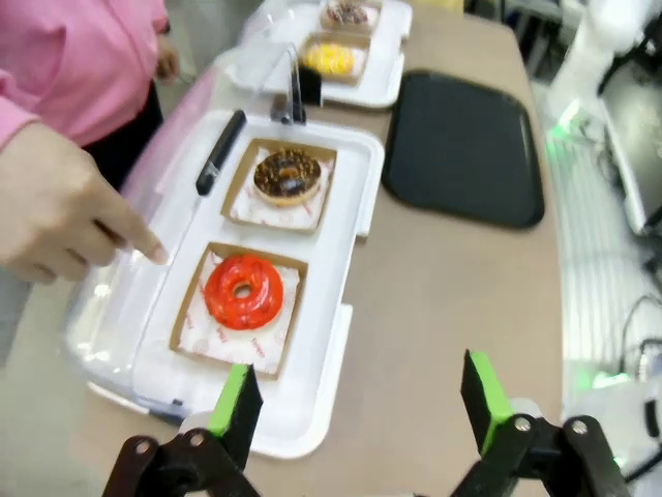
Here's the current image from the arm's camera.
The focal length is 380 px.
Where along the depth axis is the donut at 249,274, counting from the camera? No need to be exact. 17 in.
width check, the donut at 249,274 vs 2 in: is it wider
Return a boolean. True
